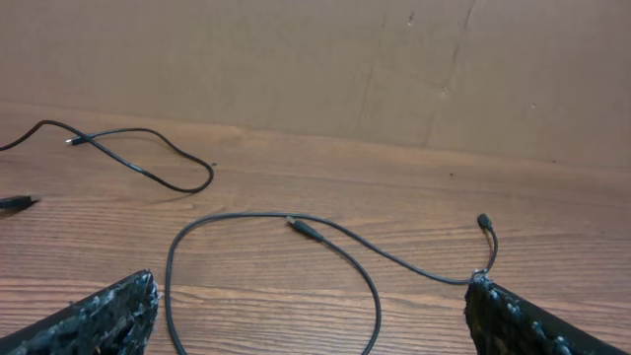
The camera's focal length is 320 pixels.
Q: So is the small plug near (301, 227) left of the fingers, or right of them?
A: left
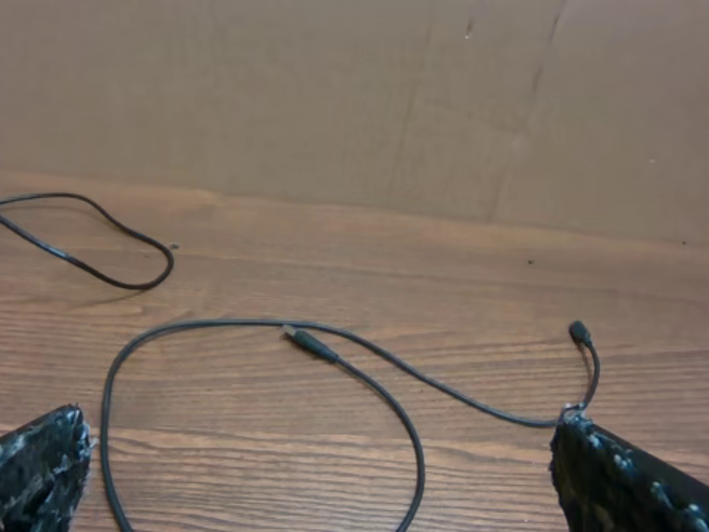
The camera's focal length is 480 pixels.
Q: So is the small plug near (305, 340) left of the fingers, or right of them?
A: left
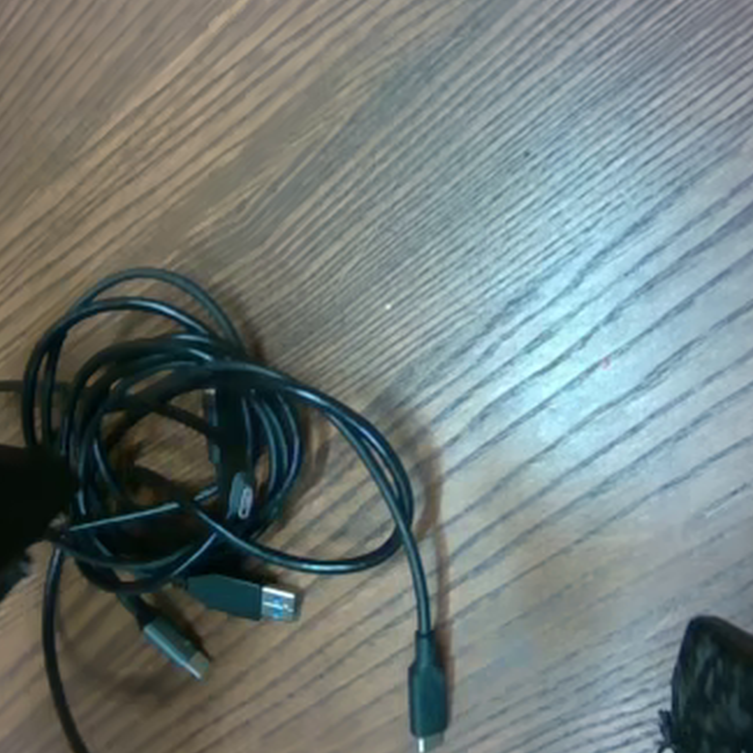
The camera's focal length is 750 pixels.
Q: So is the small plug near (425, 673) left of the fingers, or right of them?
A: right
